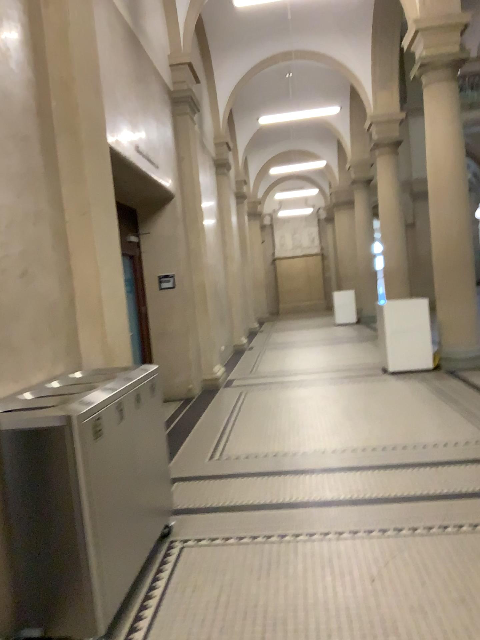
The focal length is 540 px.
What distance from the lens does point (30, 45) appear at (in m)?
3.16

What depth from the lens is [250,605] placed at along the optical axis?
7.91ft

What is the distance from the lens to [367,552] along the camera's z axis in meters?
2.78

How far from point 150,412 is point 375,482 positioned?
1.73 meters

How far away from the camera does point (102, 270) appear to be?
3543 mm

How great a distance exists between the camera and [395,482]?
3656 mm

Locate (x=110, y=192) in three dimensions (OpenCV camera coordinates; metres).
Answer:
(-0.91, -0.87, 3.73)

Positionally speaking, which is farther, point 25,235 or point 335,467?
point 335,467

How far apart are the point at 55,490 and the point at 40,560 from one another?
11.6 inches

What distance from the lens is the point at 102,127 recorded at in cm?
382

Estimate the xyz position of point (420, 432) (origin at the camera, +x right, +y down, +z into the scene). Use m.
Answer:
(1.53, 0.97, 4.57)

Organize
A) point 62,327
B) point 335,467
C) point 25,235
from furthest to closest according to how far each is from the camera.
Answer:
point 335,467, point 62,327, point 25,235

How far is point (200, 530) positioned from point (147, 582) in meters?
0.63

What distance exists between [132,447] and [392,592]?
4.50 feet

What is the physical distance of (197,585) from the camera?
2.60 metres

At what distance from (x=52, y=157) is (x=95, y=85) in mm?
728

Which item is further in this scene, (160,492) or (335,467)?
(335,467)

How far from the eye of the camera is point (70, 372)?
129 inches

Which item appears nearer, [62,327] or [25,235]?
[25,235]

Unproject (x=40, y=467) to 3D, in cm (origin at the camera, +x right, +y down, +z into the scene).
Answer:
(-77, 58, 207)

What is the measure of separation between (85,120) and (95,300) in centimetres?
124

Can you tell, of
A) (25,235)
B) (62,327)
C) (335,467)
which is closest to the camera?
(25,235)

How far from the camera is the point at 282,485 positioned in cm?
380
